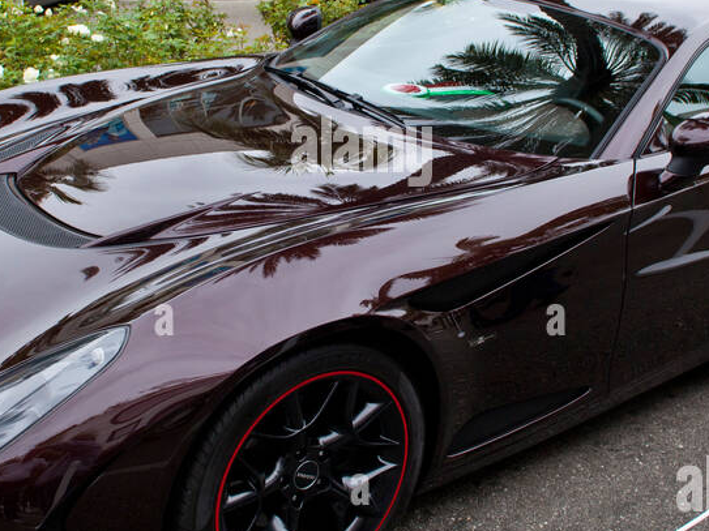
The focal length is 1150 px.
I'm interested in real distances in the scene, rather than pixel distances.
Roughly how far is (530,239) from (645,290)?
0.53 meters

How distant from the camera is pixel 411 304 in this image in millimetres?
2860

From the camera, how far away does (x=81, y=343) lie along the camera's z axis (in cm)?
259

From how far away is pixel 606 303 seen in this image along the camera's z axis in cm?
333

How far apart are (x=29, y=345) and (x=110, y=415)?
30 centimetres

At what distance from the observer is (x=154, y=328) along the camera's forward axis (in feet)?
8.48

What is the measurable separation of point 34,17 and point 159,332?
4287 millimetres

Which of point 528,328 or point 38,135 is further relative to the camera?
point 38,135

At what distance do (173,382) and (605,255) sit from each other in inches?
54.6

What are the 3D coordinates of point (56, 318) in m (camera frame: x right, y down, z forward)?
(-0.69, 0.12, 2.68)

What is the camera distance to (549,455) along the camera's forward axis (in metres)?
3.66

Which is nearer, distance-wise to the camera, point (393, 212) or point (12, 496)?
point (12, 496)

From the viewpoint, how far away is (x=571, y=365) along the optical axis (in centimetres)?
329

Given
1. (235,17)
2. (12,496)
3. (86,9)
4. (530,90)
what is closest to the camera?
(12,496)

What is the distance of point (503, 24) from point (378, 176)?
101 centimetres

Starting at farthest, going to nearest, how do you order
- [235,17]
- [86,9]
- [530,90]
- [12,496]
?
[235,17]
[86,9]
[530,90]
[12,496]

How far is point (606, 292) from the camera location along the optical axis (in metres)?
3.32

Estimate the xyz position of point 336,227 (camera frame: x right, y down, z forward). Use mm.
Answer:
(-46, -97, 2919)

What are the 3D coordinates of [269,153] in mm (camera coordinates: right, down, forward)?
(-253, -337, 3427)

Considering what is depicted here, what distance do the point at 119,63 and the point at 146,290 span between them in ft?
11.9

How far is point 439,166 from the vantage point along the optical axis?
10.9 feet

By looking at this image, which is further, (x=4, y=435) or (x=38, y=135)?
(x=38, y=135)

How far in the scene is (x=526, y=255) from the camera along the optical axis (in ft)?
10.2
